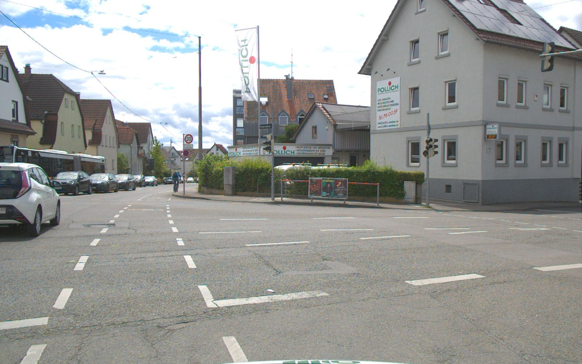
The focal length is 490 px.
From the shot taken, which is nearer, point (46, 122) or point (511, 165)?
point (511, 165)

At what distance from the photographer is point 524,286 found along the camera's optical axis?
282 inches

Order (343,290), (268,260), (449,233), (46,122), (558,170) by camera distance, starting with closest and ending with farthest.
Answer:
(343,290) → (268,260) → (449,233) → (558,170) → (46,122)

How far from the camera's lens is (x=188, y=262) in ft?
24.7

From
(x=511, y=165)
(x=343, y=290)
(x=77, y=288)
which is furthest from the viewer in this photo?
(x=511, y=165)

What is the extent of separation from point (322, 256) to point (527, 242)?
5.80m

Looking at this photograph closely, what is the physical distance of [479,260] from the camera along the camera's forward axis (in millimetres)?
9030

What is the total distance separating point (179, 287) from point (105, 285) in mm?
912

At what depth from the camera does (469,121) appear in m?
26.4

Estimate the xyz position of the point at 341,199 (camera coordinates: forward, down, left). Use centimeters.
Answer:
(2453, 95, -229)

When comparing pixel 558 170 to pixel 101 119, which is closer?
pixel 558 170

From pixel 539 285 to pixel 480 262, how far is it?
1665 mm

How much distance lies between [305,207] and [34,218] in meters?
11.9

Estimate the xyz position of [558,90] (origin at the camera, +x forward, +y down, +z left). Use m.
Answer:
(29.10, -5.02, -15.64)

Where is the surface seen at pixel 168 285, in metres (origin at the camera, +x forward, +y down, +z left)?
(6.29, 1.30, 1.64)

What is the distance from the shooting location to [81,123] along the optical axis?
2224 inches

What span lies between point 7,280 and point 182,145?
83.2ft

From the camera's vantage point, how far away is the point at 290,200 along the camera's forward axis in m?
23.4

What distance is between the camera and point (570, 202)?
28759 millimetres

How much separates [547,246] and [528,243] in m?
0.41

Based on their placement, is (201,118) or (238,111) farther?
(238,111)

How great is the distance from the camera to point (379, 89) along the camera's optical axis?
1285 inches

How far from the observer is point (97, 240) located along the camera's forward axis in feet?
31.1
